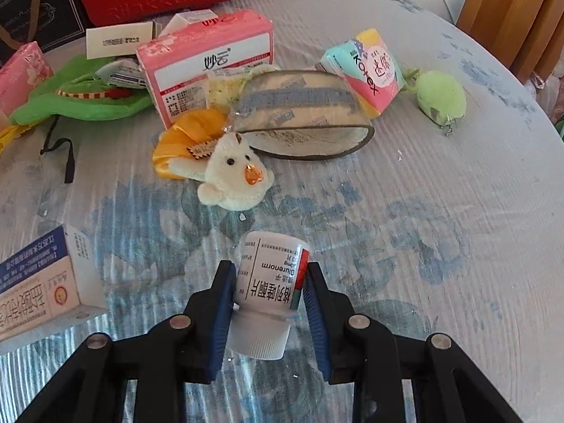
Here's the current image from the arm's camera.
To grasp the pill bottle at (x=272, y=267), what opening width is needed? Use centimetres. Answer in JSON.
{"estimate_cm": 2.5}
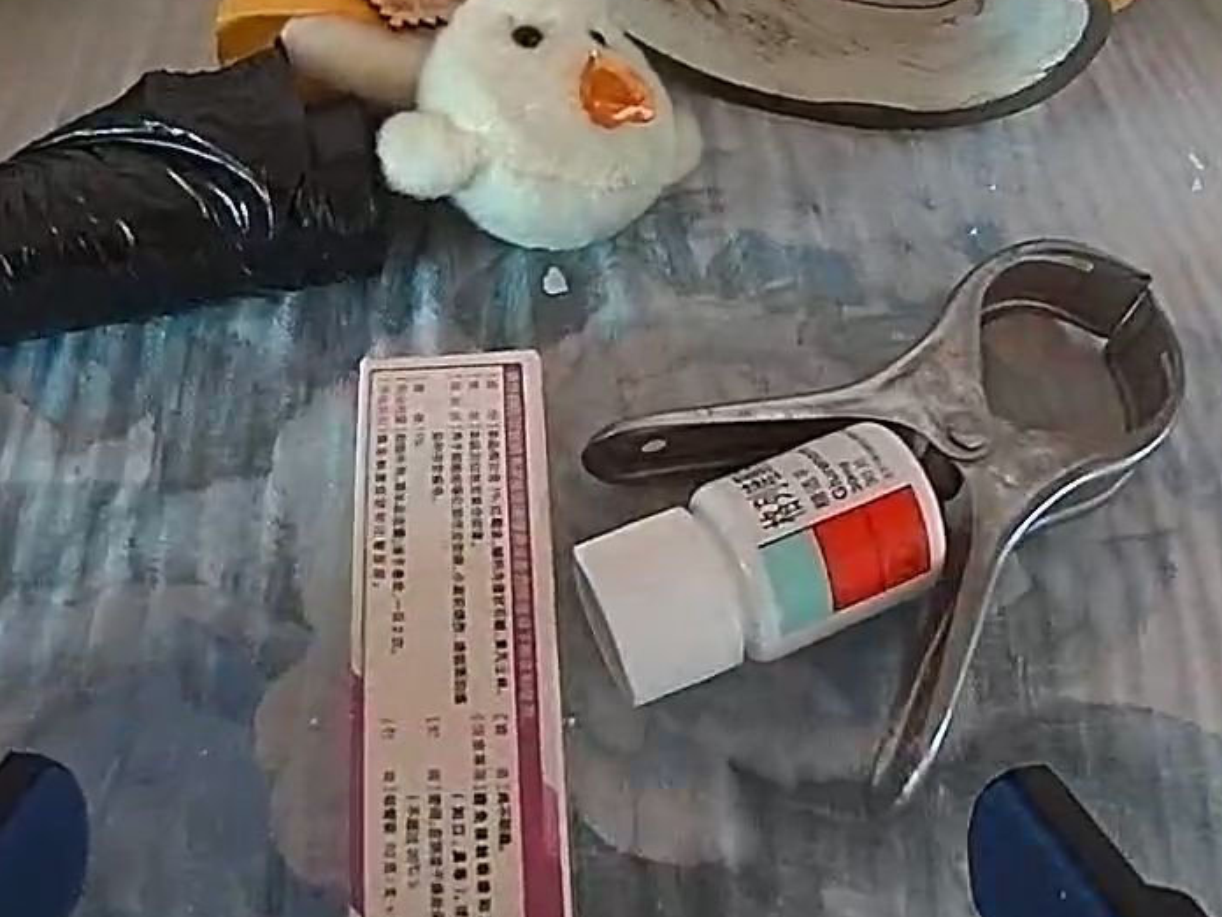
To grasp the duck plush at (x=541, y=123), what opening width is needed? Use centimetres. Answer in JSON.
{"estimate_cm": 4.9}
